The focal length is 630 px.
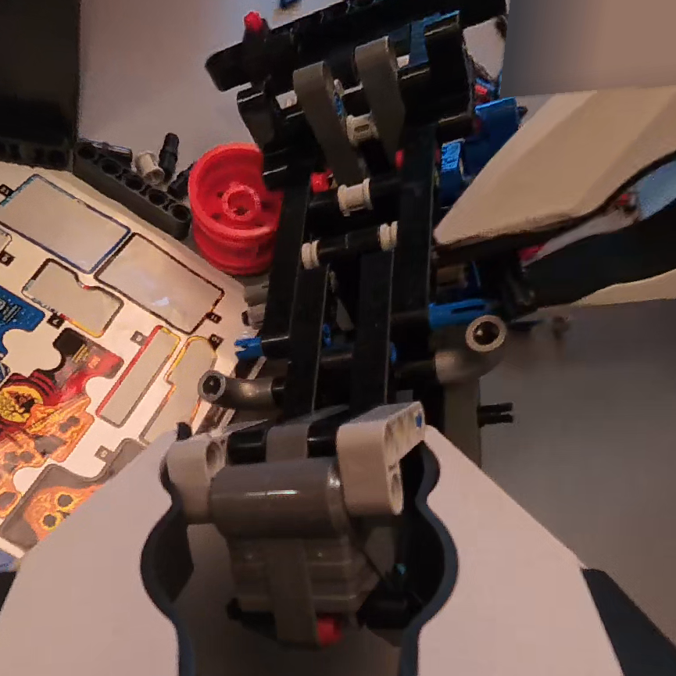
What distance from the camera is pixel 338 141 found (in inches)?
6.55

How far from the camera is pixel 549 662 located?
7.1 centimetres

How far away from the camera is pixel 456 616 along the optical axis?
0.255ft

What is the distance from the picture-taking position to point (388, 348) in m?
0.134

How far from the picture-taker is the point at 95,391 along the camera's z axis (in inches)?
6.56

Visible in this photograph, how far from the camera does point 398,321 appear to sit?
0.453ft

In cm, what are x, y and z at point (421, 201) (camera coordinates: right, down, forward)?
(1.7, -2.7, 15.3)

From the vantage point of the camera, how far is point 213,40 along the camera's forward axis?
26.9 cm

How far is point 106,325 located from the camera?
0.179 m

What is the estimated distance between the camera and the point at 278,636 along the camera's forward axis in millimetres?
104
